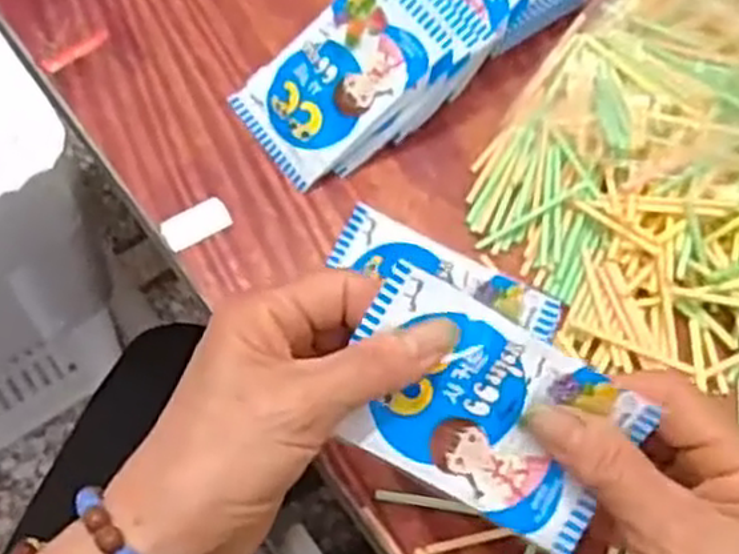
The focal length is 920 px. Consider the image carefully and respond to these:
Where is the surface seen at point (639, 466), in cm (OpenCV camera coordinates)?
(8.8, 6.2, 30.6)

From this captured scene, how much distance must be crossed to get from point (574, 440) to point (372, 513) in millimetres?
122

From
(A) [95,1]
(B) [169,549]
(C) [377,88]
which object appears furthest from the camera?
(A) [95,1]

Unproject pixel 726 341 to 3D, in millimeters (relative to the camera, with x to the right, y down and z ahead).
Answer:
(170, 31, 447)

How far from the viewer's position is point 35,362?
1029 millimetres

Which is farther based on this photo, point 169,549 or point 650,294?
point 650,294

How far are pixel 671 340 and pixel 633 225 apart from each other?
0.188 feet

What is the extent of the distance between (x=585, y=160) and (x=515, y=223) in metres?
0.05

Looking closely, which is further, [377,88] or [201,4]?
[201,4]

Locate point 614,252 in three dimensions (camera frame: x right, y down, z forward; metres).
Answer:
(0.119, -0.012, 0.452)

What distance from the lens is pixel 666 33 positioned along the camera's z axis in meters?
0.48

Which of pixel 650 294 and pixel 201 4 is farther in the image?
pixel 201 4

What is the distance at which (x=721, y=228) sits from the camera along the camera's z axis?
454 millimetres

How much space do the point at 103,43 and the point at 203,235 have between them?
126mm

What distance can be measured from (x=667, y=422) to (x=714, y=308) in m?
0.16

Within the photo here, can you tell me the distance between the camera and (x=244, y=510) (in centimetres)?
29.0

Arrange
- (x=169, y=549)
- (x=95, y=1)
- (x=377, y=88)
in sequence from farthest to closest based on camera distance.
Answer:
(x=95, y=1) > (x=377, y=88) > (x=169, y=549)

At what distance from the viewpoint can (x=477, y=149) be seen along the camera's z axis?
478 mm

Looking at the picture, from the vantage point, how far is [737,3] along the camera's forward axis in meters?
0.47

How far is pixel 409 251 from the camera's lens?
16.93 inches

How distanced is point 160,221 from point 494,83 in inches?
7.66

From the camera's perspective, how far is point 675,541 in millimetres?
294

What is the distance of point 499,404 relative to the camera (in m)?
0.33
